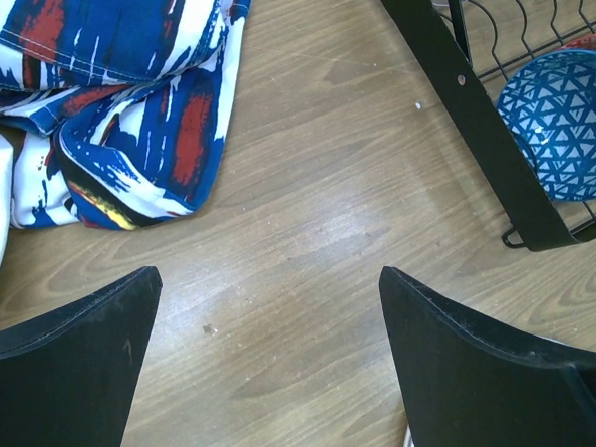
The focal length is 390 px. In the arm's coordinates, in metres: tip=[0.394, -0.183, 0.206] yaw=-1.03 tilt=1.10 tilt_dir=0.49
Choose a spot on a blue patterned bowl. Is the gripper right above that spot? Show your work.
Blue patterned bowl: at (551, 102)
Going straight down, the gripper lands at: (260, 299)
Gap right in the image ≈ 0.236 m
Gap up in the image ≈ 0.156 m
Image right, in the arm's axes = (cos(yaw), sin(yaw)) = (cos(-1.03), sin(-1.03)) = (0.515, -0.857)
Image up, in the arm's axes = (-sin(yaw), cos(yaw)) = (0.857, 0.515)
Move = gap right × image right + gap up × image up = 0.236 × (0.515, -0.857) + 0.156 × (0.857, 0.515) = (0.255, -0.122) m
Goal = tip + move = (0.394, -0.183) + (0.255, -0.122) = (0.649, -0.305) m
Distance to move = √(0.255² + (-0.122)²) = 0.283 m
Lined up (within 0.02 m)? 0.283 ≥ 0.02, so no
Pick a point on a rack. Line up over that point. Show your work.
Rack: at (485, 46)
Going straight down, the gripper lands at: (260, 299)
Gap right in the image ≈ 0.210 m
Gap up in the image ≈ 0.233 m
Image right, in the arm's axes = (cos(yaw), sin(yaw)) = (cos(-1.03), sin(-1.03)) = (0.515, -0.857)
Image up, in the arm's axes = (-sin(yaw), cos(yaw)) = (0.857, 0.515)
Move = gap right × image right + gap up × image up = 0.210 × (0.515, -0.857) + 0.233 × (0.857, 0.515) = (0.308, -0.060) m
Goal = tip + move = (0.394, -0.183) + (0.308, -0.060) = (0.702, -0.243) m
Distance to move = √(0.308² + (-0.060)²) = 0.314 m
Already lined up (within 0.02 m)? 0.314 ≥ 0.02, so no
